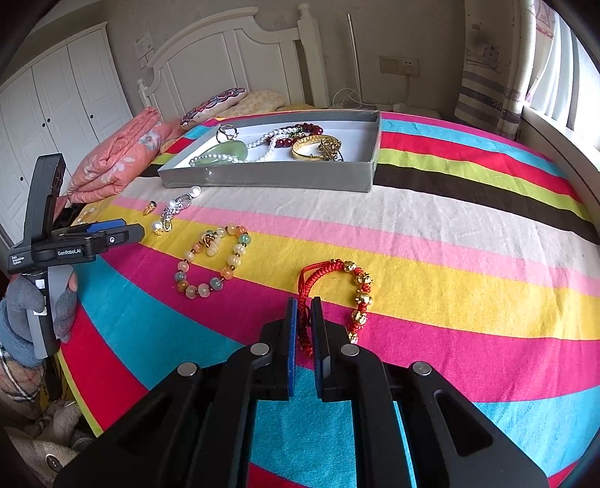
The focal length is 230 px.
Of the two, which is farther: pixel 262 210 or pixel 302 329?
pixel 262 210

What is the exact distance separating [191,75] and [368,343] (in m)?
1.664

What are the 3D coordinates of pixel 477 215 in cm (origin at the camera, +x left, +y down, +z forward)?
(-15.7, -3.0, 16.2)

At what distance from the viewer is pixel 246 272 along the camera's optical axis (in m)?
0.166

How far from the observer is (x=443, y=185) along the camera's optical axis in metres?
0.195

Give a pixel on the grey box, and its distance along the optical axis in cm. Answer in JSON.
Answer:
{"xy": [262, 176], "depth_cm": 22.6}

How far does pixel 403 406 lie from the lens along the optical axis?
0.058 metres

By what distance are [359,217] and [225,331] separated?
5.20 inches

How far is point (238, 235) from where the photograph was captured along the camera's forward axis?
187 millimetres

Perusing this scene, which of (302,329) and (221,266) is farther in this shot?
(221,266)

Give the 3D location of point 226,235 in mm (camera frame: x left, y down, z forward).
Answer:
(66, -11, 195)

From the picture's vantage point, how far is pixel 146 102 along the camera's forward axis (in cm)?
131.0

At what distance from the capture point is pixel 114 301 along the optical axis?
0.168 meters

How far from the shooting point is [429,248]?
15.1 centimetres

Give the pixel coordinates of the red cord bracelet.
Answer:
[337,268]

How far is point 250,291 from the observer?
0.504ft

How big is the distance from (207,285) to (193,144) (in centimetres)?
28.1

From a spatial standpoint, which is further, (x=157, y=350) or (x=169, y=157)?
(x=169, y=157)

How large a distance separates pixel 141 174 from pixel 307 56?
0.904 metres
